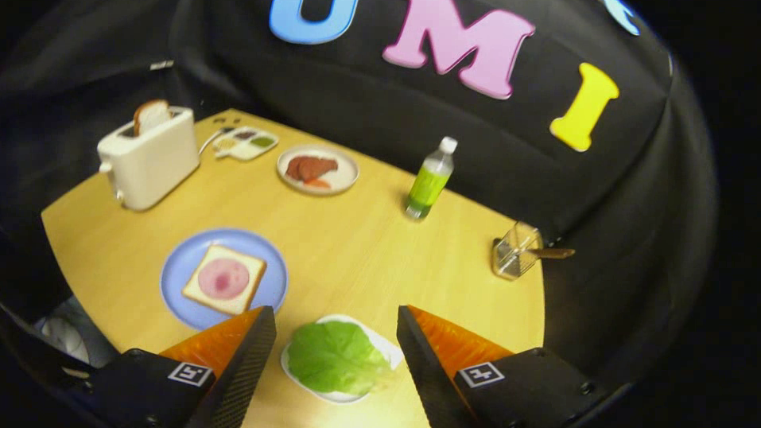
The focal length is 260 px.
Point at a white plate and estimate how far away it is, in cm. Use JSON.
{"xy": [346, 164], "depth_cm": 67.1}
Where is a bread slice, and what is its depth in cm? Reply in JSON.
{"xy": [235, 305], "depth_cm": 31.1}
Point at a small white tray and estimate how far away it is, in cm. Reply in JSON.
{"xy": [390, 348], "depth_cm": 30.8}
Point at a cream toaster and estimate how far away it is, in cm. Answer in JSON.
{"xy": [149, 161], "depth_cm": 39.0}
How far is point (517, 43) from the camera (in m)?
0.419
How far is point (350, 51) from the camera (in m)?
0.620
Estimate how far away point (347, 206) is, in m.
0.549
